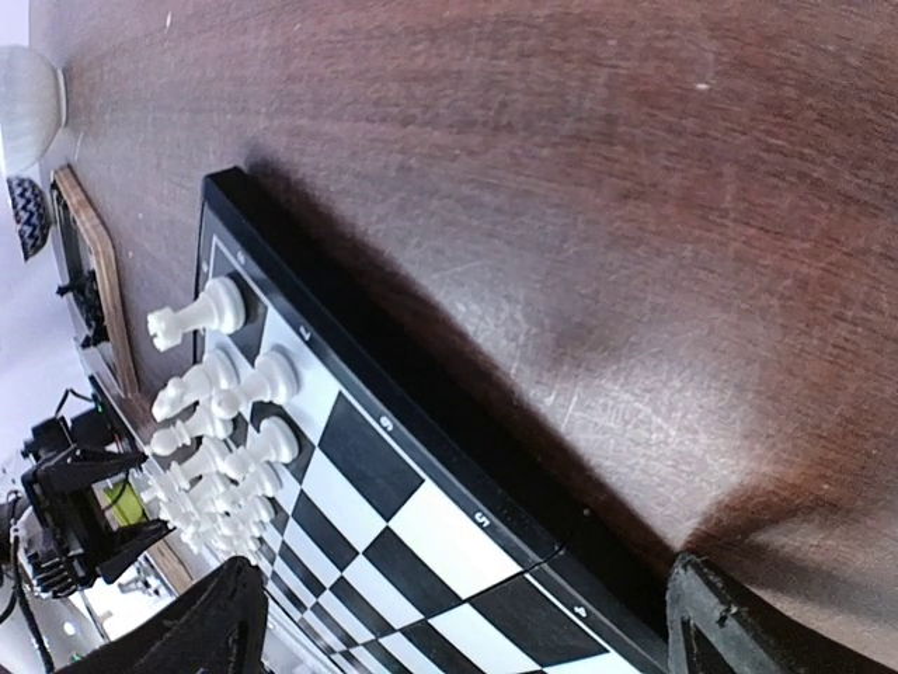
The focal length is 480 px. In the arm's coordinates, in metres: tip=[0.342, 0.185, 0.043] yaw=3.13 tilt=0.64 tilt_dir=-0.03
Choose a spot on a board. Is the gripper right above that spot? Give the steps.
Board: at (425, 551)
Going straight down, the gripper lands at: (501, 549)
Offset right in the picture ≈ -0.026 m
Offset up in the picture ≈ -0.018 m
Picture right, in the arm's axes = (cos(yaw), sin(yaw)) = (cos(3.13), sin(3.13)) = (-1.000, 0.012)
Picture up, in the arm's axes = (-sin(yaw), cos(yaw)) = (-0.012, -1.000)
Move = offset right × picture right + offset up × picture up = -0.026 × (-1.000, 0.012) + (-0.018) × (-0.012, -1.000) = (0.026, 0.018) m
Target = tip + move = (0.342, 0.185) + (0.026, 0.018) = (0.368, 0.203) m
Distance to move = √(0.026² + 0.018²) = 0.032 m
Lined up (within 0.02 m)? 0.032 ≥ 0.02, so no
